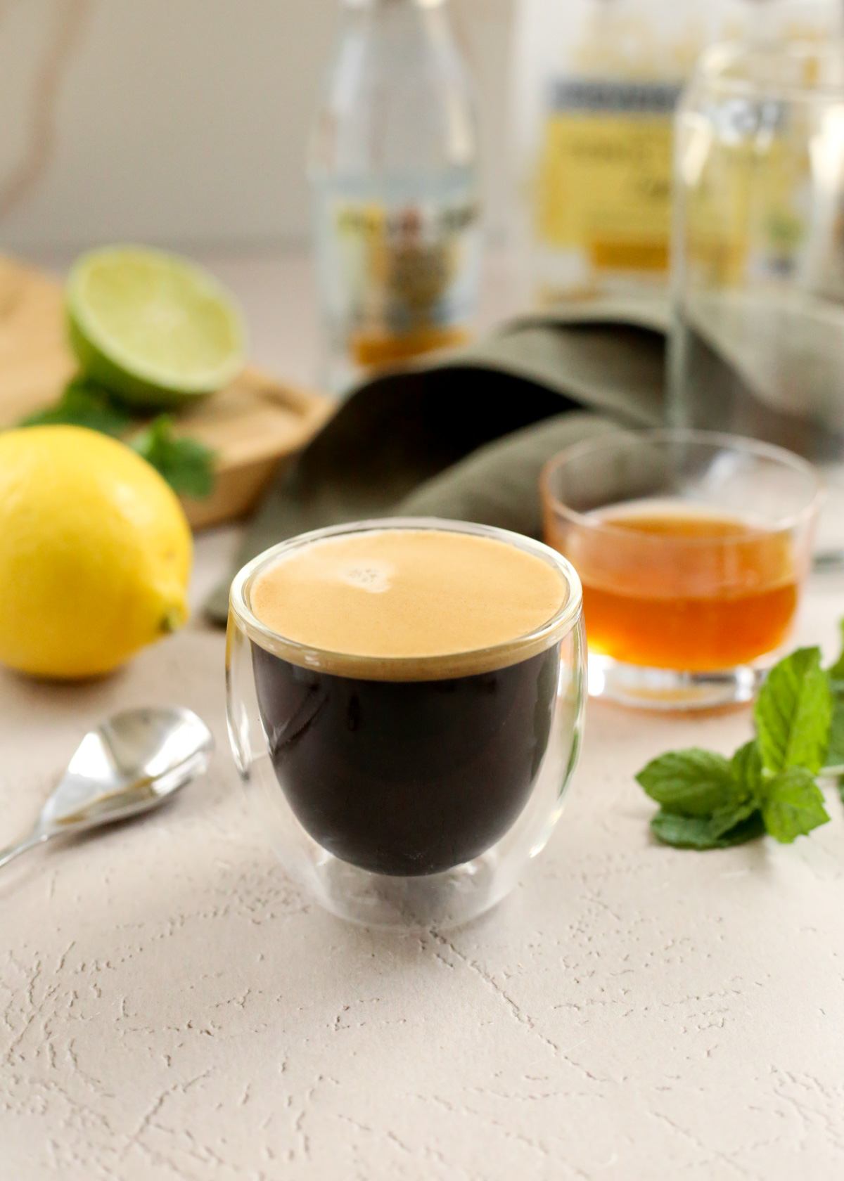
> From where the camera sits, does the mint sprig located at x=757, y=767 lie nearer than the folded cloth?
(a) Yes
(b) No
(a) Yes
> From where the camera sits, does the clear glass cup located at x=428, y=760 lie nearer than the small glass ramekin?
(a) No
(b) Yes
(b) Yes
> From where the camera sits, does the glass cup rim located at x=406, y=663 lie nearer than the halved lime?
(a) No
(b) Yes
(b) Yes
